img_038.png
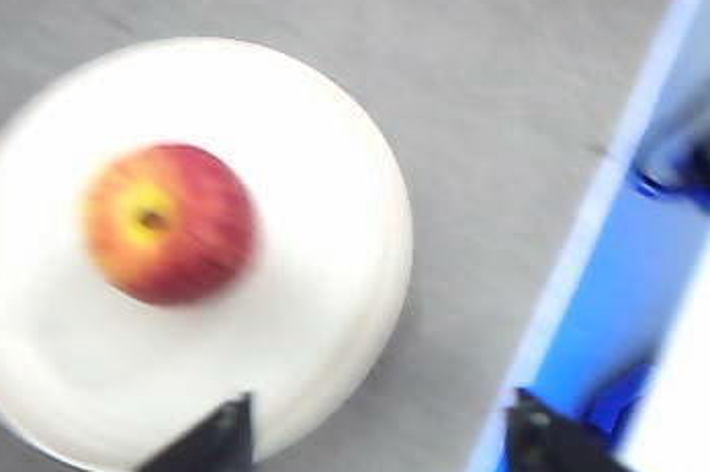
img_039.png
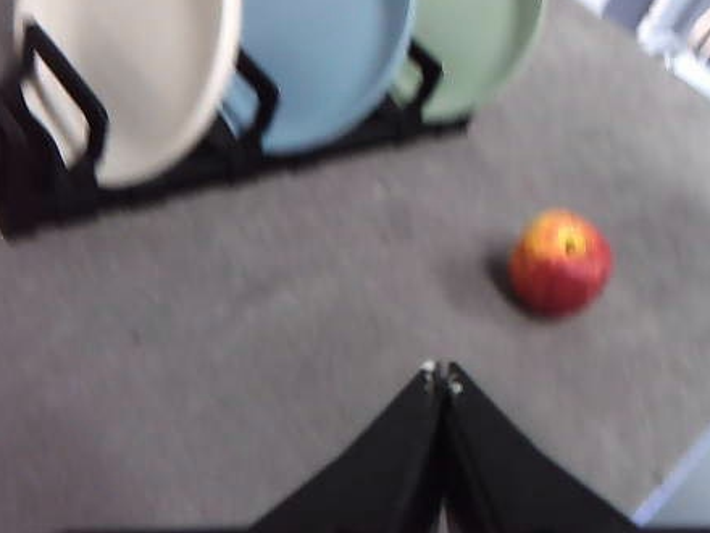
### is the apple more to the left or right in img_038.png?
left

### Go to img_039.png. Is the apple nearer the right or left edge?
right

